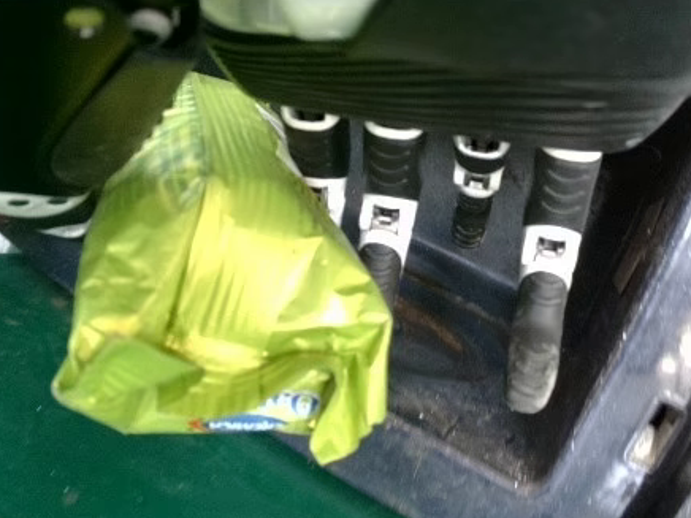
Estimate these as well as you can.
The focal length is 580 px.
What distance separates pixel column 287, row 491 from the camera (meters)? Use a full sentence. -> The camera is separated from pixel column 287, row 491 by 0.225 m.
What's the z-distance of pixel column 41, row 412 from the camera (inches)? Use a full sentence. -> From where the picture was taken, pixel column 41, row 412 is about 8.0 in away.
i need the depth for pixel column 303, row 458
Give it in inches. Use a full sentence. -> The camera sees pixel column 303, row 458 at a depth of 9.8 in.
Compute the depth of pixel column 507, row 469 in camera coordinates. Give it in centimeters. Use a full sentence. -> Pixel column 507, row 469 appears at a camera distance of 21.1 cm.
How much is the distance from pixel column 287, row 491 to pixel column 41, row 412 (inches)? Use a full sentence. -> The distance of pixel column 287, row 491 from pixel column 41, row 412 is about 4.0 in.
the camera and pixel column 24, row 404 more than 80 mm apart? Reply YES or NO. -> YES
